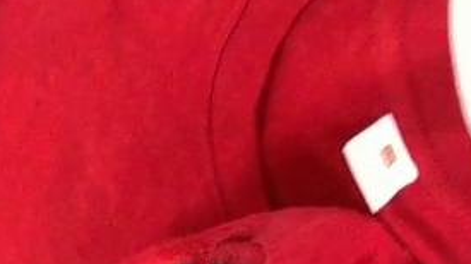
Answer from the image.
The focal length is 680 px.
(1) Of the right or left border of the picture, which does the red cloth at (x=2, y=40) sit away from?
Solution: right
(2) Measuring x from the photo's centre, increasing to the left, is the red cloth at (x=2, y=40)'s horizontal error positive or negative?
Solution: positive
